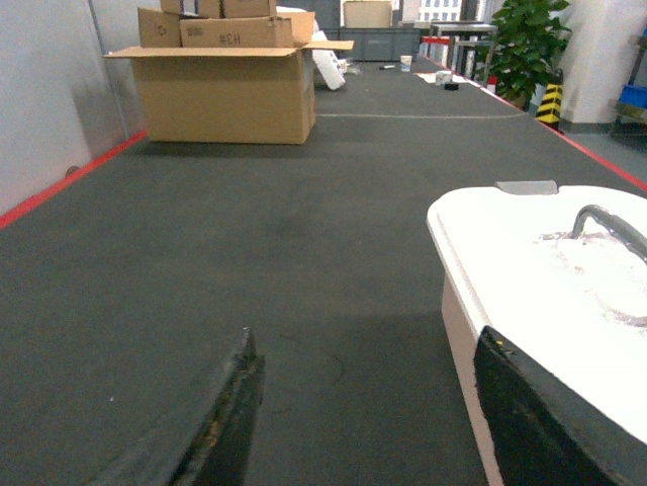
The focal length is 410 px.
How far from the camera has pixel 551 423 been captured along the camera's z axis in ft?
0.228

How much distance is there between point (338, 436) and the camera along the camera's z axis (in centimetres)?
37.7

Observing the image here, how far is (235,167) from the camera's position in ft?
3.285

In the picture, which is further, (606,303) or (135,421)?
(135,421)

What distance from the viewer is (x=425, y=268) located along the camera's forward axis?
61.5cm

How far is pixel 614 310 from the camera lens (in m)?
0.282

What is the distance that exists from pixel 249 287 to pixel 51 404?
0.259 metres

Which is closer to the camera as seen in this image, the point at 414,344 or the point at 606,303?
the point at 606,303

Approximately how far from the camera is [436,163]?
102.0 centimetres

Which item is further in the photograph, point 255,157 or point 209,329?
point 255,157

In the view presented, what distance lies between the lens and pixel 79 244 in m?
0.689

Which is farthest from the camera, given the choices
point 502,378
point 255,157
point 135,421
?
point 255,157

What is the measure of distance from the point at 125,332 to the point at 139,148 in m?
0.801

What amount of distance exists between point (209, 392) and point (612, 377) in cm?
24.7

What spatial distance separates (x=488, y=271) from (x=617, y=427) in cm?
26.5

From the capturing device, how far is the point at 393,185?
89.8cm

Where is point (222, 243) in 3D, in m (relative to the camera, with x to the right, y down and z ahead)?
(-0.184, -0.015, 0.688)

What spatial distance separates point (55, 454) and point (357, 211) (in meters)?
0.582

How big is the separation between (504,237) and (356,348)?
0.685ft

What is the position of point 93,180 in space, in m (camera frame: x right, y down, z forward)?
(-0.550, -0.166, 0.936)

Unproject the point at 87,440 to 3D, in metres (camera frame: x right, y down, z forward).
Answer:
(-0.227, 0.175, 0.377)

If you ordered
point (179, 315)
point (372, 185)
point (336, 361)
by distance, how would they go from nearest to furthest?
point (336, 361)
point (179, 315)
point (372, 185)

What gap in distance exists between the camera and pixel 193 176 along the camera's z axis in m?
0.949
